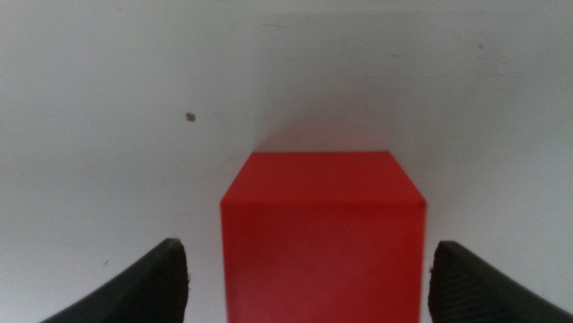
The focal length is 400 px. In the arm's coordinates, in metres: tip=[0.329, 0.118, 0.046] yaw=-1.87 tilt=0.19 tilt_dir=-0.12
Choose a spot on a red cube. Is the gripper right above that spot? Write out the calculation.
Red cube: pixel (322, 237)
Going straight down, the gripper lands at: (305, 273)
Error right in the image: about 0.004 m
Error up in the image: about 0.017 m
Image right, in the arm's axes = (cos(yaw), sin(yaw)) = (cos(-1.87), sin(-1.87)) = (-0.295, -0.956)
Image up, in the arm's axes = (-sin(yaw), cos(yaw)) = (0.956, -0.295)
Move = error right * image right + error up * image up = 0.004 * (-0.295, -0.956) + 0.017 * (0.956, -0.295) = (0.015, -0.009) m
Target = tip + move = (0.329, 0.118) + (0.015, -0.009) = (0.344, 0.109) m
Distance to move = sqrt(0.015^2 + (-0.009)^2) = 0.017 m
Lined up (within 0.02 m)? 0.017 < 0.02, so yes
